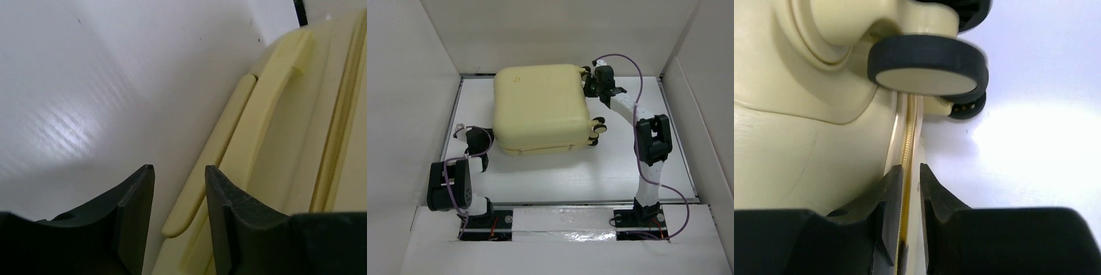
- Is the spot at x=205, y=123 nearer the camera than the slim carry handle @ x=212, y=155 is?
- No
- the depth at the spot at x=141, y=250?
- Roughly 10.7 cm from the viewpoint.
- Which is nearer to us in this shot, the spot at x=346, y=47 or the spot at x=61, y=186?
- Looks like the spot at x=61, y=186.
- How much distance separates the camera from the spot at x=216, y=114?
- 25.5 cm from the camera.
- What's the camera's distance to the spot at x=198, y=192?
- Looks like 18.0 cm.
- The spot at x=27, y=199: less than 30 cm from camera?
- Yes
